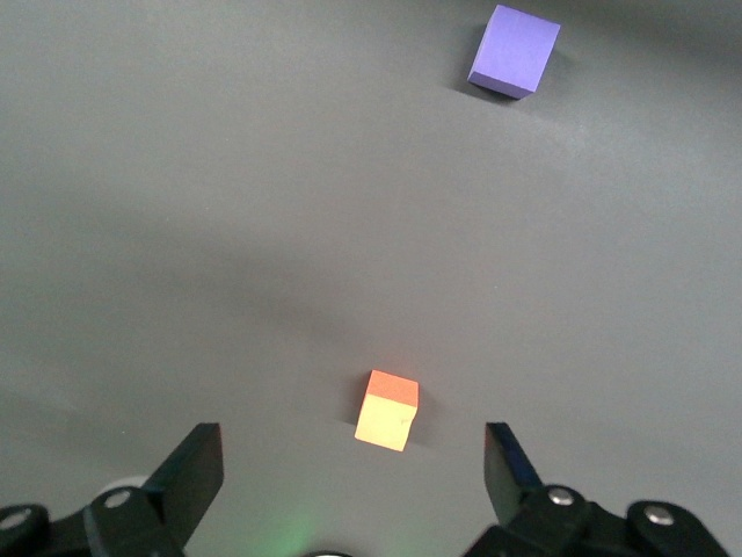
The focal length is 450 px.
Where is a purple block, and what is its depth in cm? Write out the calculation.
Position in the image: (515, 51)
Edges: (481, 41), (546, 65)
Size in pixels = √((546 - 481)² + (65 - 41)²) = 69 px
True size ≈ 6.4 cm
Depth = focal length · true size / size in pixels = 450 · 6.4 / 69 = 41.7 cm
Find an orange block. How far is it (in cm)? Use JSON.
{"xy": [386, 410], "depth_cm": 51.9}
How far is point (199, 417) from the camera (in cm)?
60.7
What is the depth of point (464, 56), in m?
0.469
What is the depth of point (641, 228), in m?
0.496
